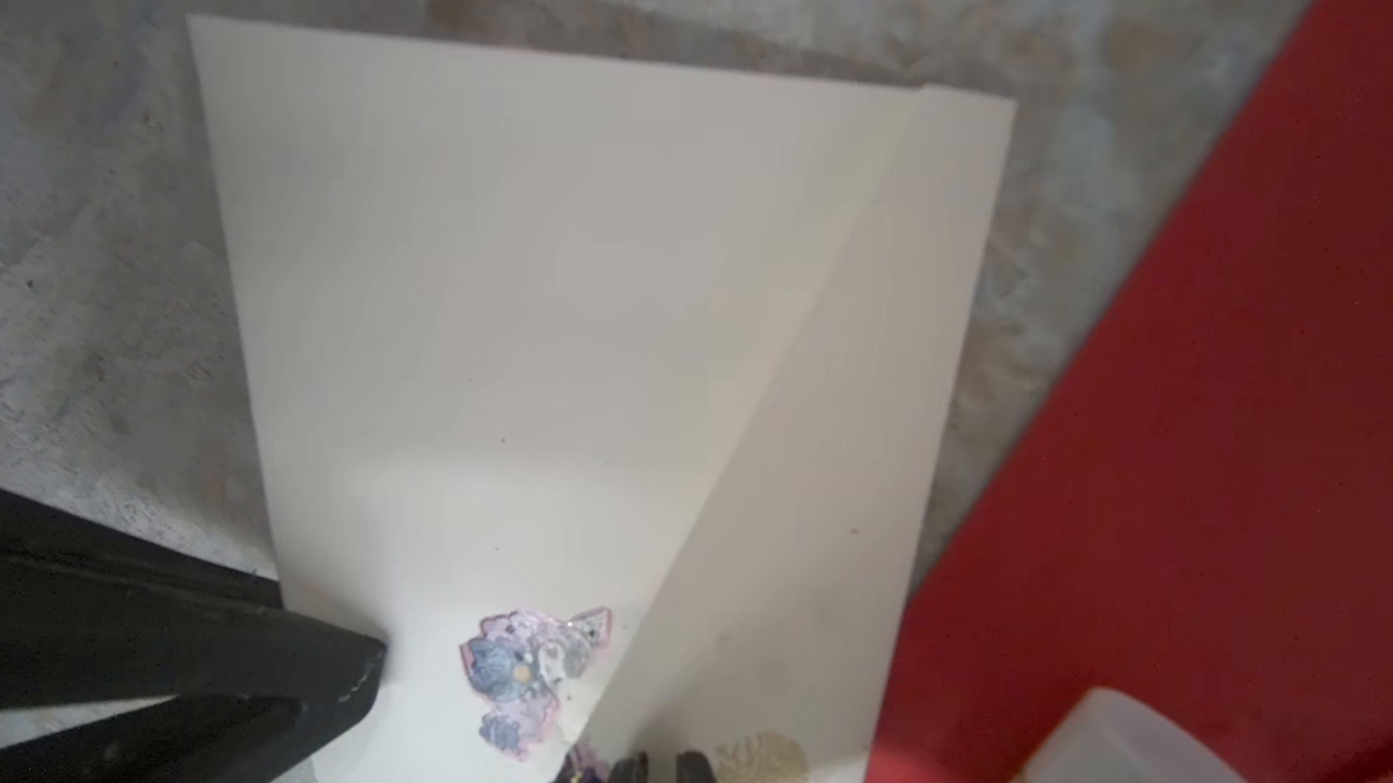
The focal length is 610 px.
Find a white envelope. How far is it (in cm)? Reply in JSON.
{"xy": [603, 289], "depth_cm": 9.8}
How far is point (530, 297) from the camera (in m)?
0.101
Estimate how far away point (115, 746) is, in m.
0.103
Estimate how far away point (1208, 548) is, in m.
0.084
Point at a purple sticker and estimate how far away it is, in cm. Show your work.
Position in the image: (530, 649)
Edges: (480, 631), (563, 686)
Span in pixels = √((563 - 480)² + (686 - 631)²) = 100 px
Physical span ≈ 1.9 cm
Depth = focal length × physical span / span in pixels = 610 × 1.9 / 100 = 11.6 cm
